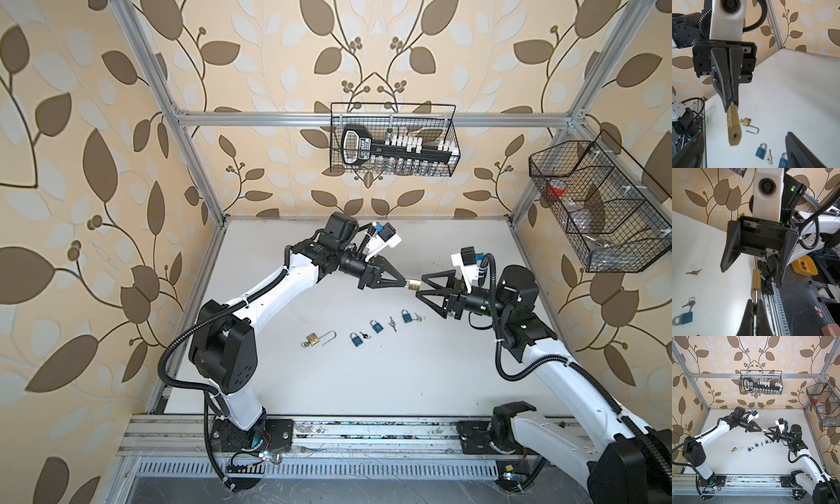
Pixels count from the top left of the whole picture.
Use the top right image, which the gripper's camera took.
### Depth to the key at (769, 157), please. Answer in a sentence.
The key at (769, 157) sits 343 mm from the camera.

### Which one is deeper in the image, the table at (820, 91) or pixel (703, 52)? Answer in a sentence.
Comparing pixel (703, 52) with the table at (820, 91), the object at greater depth is the table at (820, 91).

### From where this photo was taken, how far away is pixel (722, 142)? Answer in a sentence.
From the lens, pixel (722, 142) is about 440 mm away.

### how far away is pixel (707, 89) from the camera in this shot
Answer in a sentence.
From the lens, pixel (707, 89) is about 784 mm away.

### In terms of distance to the camera, which is greater: pixel (789, 167) or pixel (781, 153)? Answer in a sentence.
Ranking pixel (789, 167) and pixel (781, 153) by depth, the farther comes out as pixel (781, 153).

### Guess how far pixel (680, 141) is from the lens. Answer in a sentence.
Pixel (680, 141) appears at a camera distance of 488 mm.

